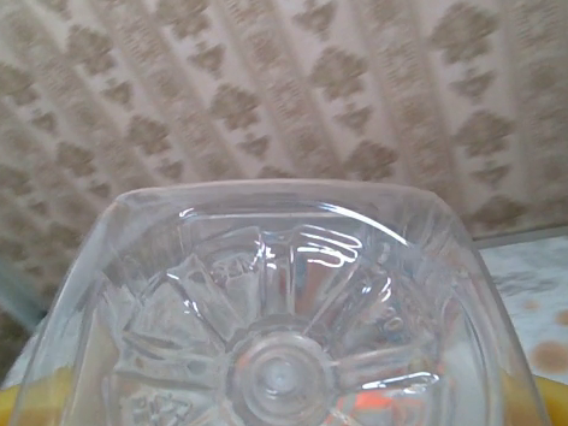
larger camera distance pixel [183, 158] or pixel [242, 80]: Pixel [183, 158].
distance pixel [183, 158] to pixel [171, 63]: 147mm.
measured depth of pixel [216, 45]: 552mm.
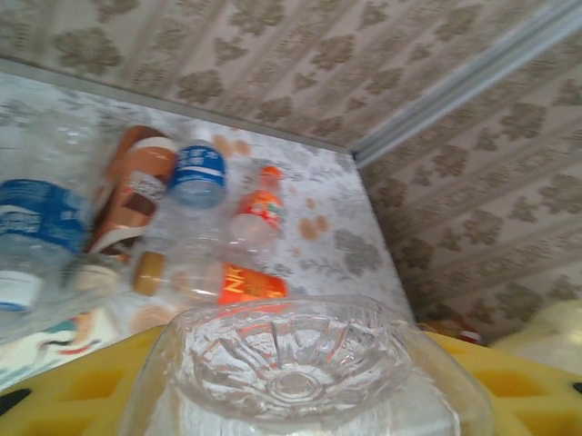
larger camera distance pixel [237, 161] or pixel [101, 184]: Pixel [237, 161].
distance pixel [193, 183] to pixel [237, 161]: 146mm.
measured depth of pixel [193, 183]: 376mm.
